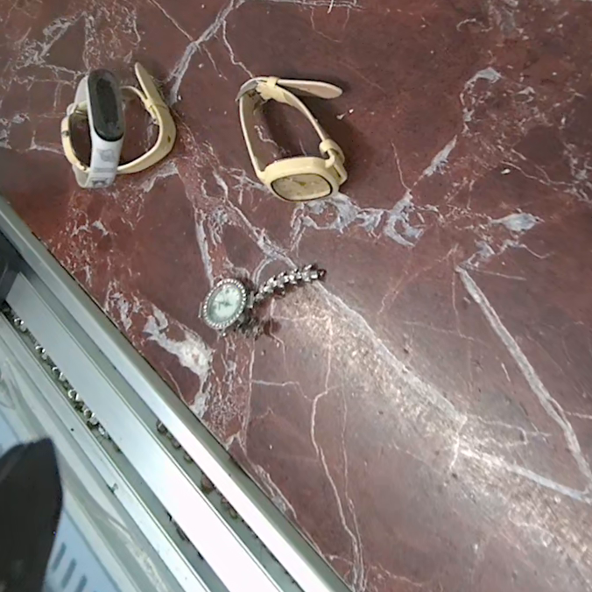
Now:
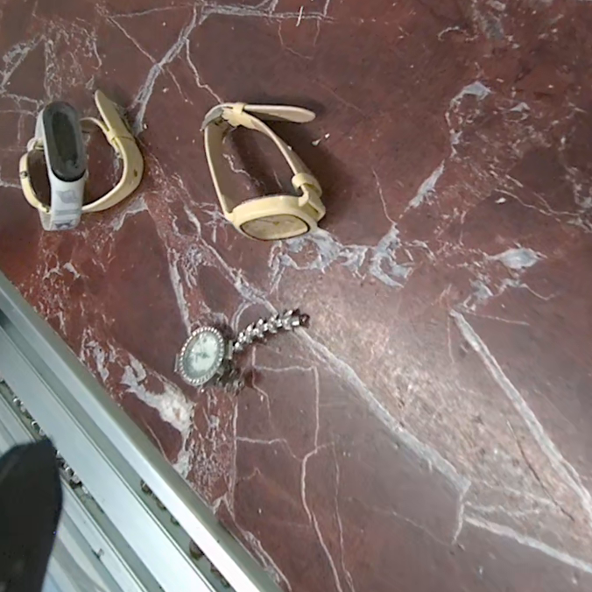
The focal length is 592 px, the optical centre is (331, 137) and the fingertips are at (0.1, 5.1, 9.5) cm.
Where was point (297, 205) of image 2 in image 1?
[324, 166]
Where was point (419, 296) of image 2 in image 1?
[428, 254]
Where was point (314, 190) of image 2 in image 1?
[339, 156]
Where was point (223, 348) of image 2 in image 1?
[245, 298]
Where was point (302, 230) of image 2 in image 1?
[325, 192]
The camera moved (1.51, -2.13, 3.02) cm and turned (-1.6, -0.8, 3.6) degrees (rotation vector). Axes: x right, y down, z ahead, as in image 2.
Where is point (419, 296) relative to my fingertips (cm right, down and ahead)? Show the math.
Match in image 1: (428, 254)
Lens distortion: small
Corrected for the turn = (428, 254) rotated by (1.6, 0.8, -3.6) degrees = (443, 231)
Disparity in y = 231 − 296 = -65 px
Pixels from centre = 231 − 137 = 94 px
Depth = (focal length × move down − pixels from centre × move ahead) / disparity = (592 × (-2.13) − 94 × 3.02) / (-65) = (-1260.96 − 283.88) / (-65) = -1544.84 / (-65) = 23.8 cm
Right of the camera ≈ 3.6 cm
Down from the camera ≈ 5.9 cm
Offset = (right, down, depth) − fingertips = (3.6, 5.9, 23.8) − (0.1, 5.1, 9.5) = (3.5, 0.8, 14.3) cm
Between the fingers? no
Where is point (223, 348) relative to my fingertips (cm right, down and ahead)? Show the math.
Match in image 1: (245, 298)
Lens distortion: small
Corrected for the turn = (245, 298) rotated by (1.6, 0.8, -3.6) degrees = (264, 285)
Disparity in y = 285 − 348 = -63 px
Pixels from centre = 285 − 137 = 148 px
Depth = (focal length × move down − pixels from centre × move ahead) / disparity = (592 × (-2.13) − 148 × 3.02) / (-63) = (-1260.96 − 446.96) / (-63) = -1707.92 / (-63) = 27.1 cm
Right of the camera ≈ -4.9 cm
Down from the camera ≈ 9.0 cm
Offset = (right, down, depth) − fingertips = (-4.9, 9.0, 27.1) − (0.1, 5.1, 9.5) = (-5.0, 3.9, 17.6) cm
Between the fingers? no
